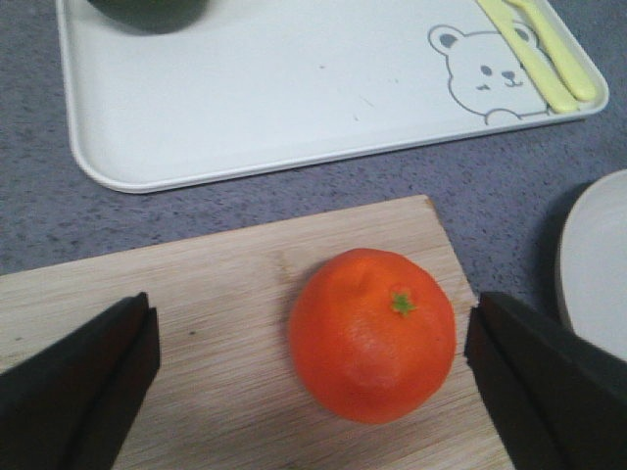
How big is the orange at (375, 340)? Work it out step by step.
Real size ≈ 6.7 cm
Edges: (315, 272), (427, 398)
Apparent size = √((427 - 315)² + (398 - 272)²) = 169 px
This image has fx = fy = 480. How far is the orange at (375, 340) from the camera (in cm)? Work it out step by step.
Distance = focal length × real size / apparent size = 480 × 6.7 / 169 = 19.0 cm
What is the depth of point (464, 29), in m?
0.39
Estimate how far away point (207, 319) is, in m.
0.22
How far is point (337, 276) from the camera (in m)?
0.20
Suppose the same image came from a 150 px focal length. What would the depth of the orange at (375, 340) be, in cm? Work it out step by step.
Distance = focal length × real size / apparent size = 150 × 6.7 / 169 = 5.9 cm
